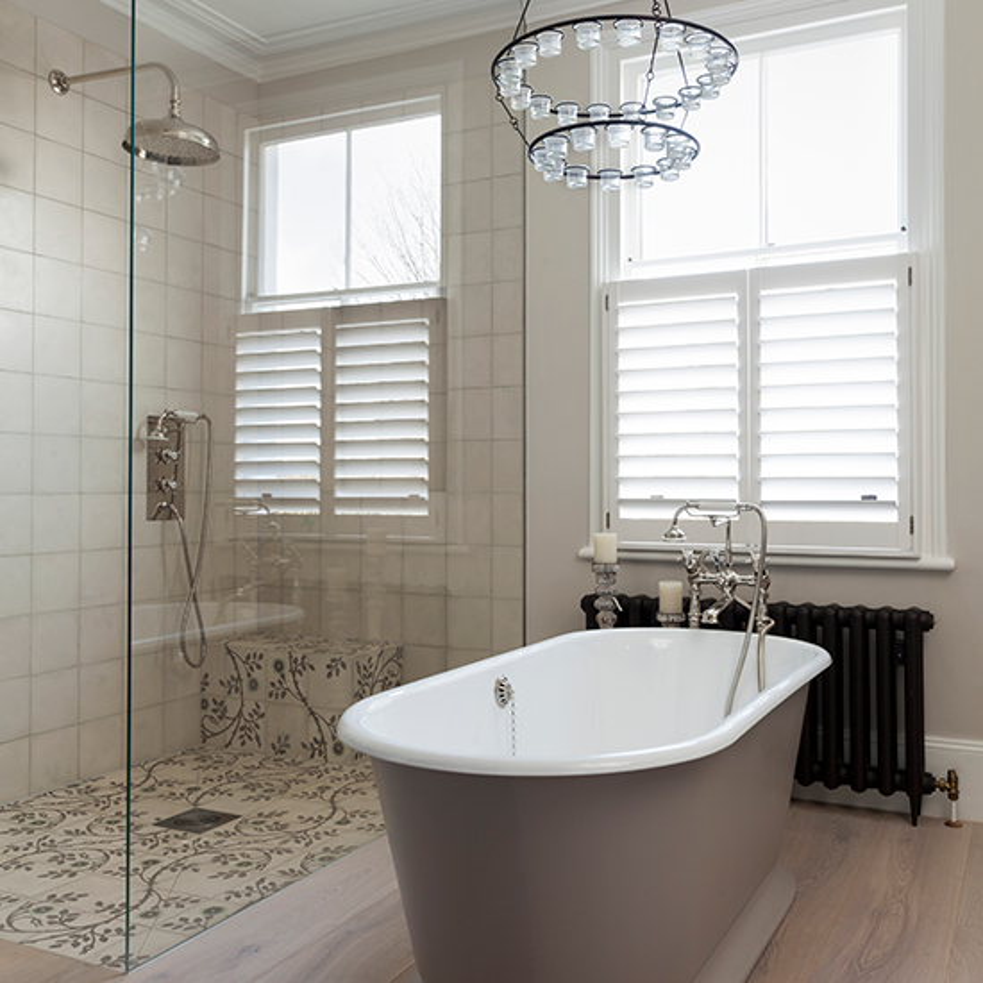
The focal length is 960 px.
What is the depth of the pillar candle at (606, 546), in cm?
325.8
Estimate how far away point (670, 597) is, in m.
3.188
